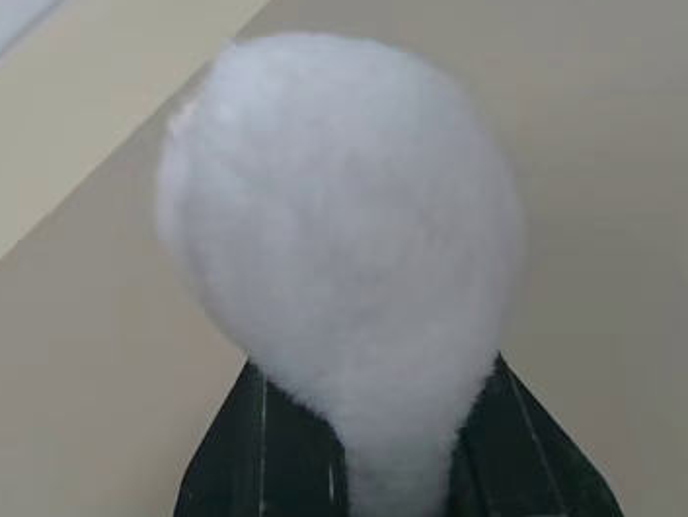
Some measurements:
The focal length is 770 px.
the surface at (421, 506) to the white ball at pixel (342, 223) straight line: 2.5 centimeters
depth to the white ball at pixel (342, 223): 6.3 centimeters
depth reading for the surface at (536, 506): 6.2 centimeters
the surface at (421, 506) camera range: 6.6 centimeters
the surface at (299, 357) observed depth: 6.5 centimeters
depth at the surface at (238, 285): 6.5 centimeters
